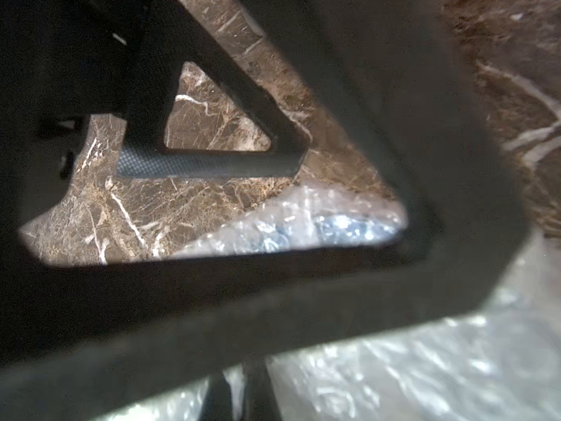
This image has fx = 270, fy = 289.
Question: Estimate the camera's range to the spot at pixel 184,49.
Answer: ~10 cm

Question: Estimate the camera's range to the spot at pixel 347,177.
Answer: ~16 cm

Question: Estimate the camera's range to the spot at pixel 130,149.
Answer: ~10 cm

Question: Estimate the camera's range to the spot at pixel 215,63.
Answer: ~10 cm

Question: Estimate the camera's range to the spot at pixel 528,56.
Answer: ~15 cm

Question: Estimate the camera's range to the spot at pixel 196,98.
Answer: ~24 cm

